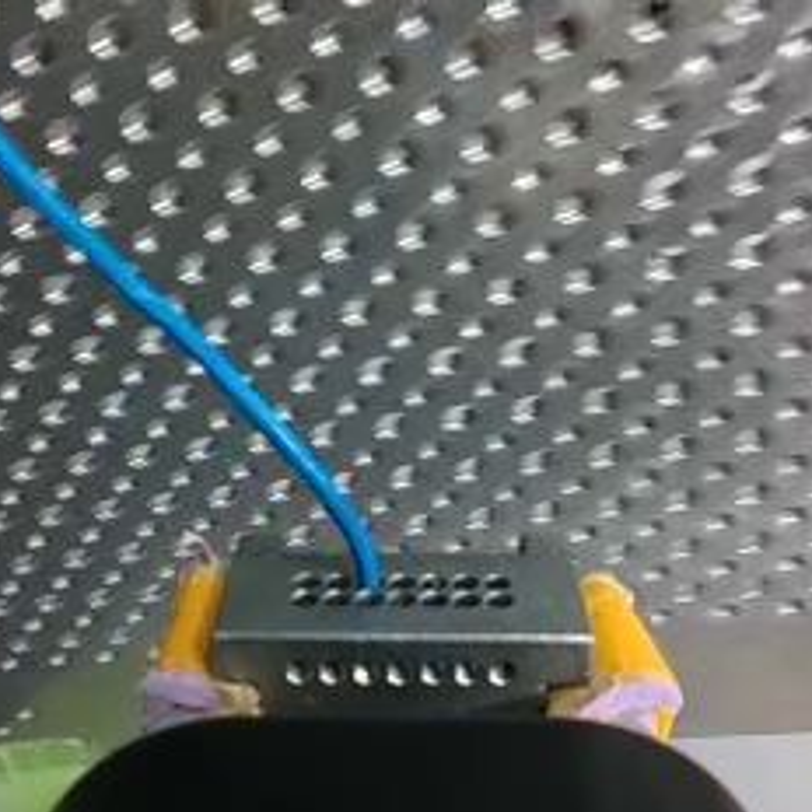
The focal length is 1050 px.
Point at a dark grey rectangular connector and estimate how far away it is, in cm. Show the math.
Position in the image: (453, 642)
Edges: (218, 626), (586, 626)
Size in the image = 586 − 218 = 368 px
Physical size ≈ 4.0 cm
Distance = focal length × physical size ÷ size in the image = 1050 × 4.0 ÷ 368 = 11.4 cm
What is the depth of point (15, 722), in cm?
42.7
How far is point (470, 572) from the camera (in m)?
0.124
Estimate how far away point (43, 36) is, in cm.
24.5
